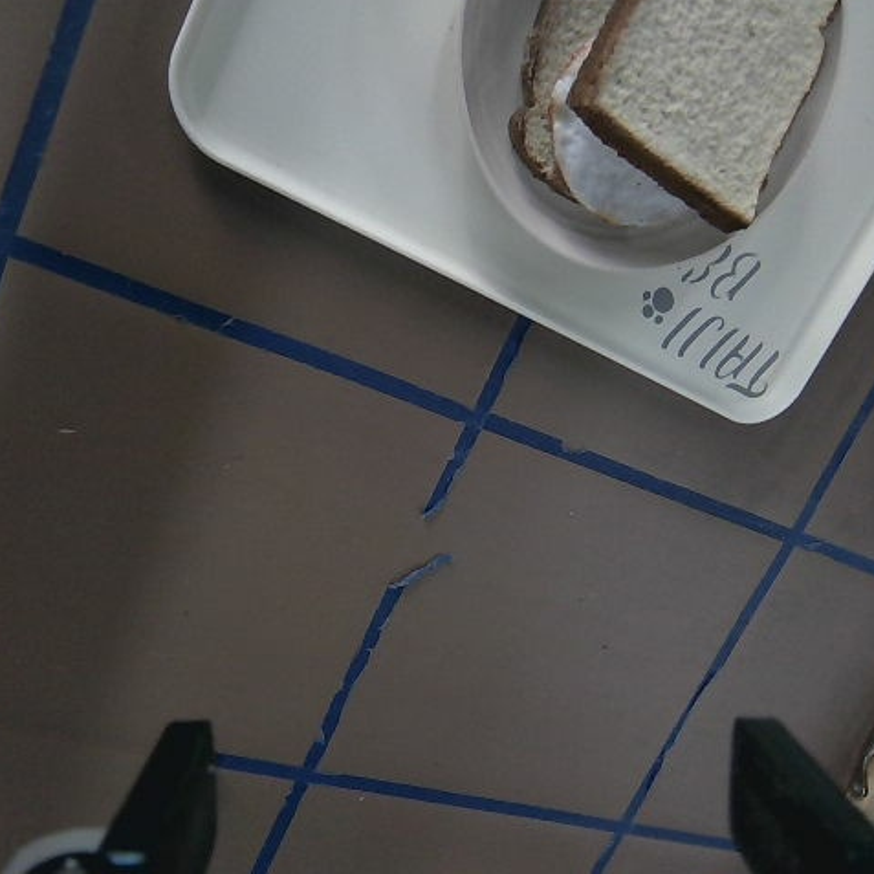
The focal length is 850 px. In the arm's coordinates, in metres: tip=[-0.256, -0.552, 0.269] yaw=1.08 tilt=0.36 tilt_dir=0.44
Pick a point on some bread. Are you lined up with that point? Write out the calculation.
Bread: pixel (693, 85)
Going straight down, the gripper lands at: (263, 385)
Offset right in the image ≈ 0.196 m
Offset up in the image ≈ 0.131 m
Image right, in the arm's axes = (cos(yaw), sin(yaw)) = (cos(1.08), sin(1.08)) = (0.471, 0.882)
Image up, in the arm's axes = (-sin(yaw), cos(yaw)) = (-0.882, 0.471)
Move = offset right × image right + offset up × image up = 0.196 × (0.471, 0.882) + 0.131 × (-0.882, 0.471) = (-0.023, 0.235) m
Goal = tip + move = (-0.256, -0.552) + (-0.023, 0.235) = (-0.279, -0.317) m
Distance to move = √((-0.023)² + 0.235²) = 0.236 m
Lined up (within 0.02 m)? 0.236 ≥ 0.02, so no
